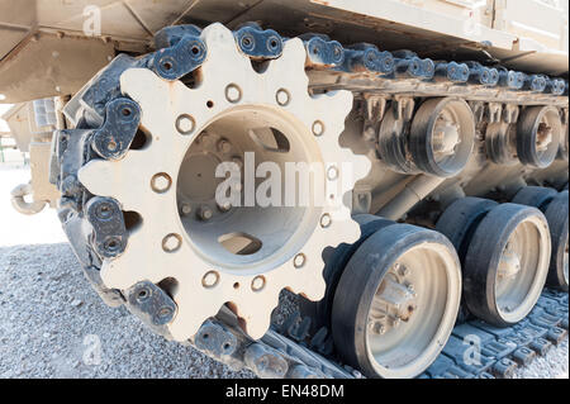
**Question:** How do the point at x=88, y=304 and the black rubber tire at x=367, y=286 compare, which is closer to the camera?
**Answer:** Looks like the black rubber tire at x=367, y=286.

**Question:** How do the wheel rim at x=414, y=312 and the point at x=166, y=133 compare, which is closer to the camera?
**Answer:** Looks like the point at x=166, y=133.

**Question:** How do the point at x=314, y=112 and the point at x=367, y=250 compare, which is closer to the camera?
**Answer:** Looks like the point at x=314, y=112.

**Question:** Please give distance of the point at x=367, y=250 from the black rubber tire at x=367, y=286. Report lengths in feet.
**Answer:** Estimated: 0.5 ft.

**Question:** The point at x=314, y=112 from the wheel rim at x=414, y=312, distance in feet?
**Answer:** Roughly 3.8 ft in a straight line.

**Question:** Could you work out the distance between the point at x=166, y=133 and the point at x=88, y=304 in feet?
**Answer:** approx 4.5 ft

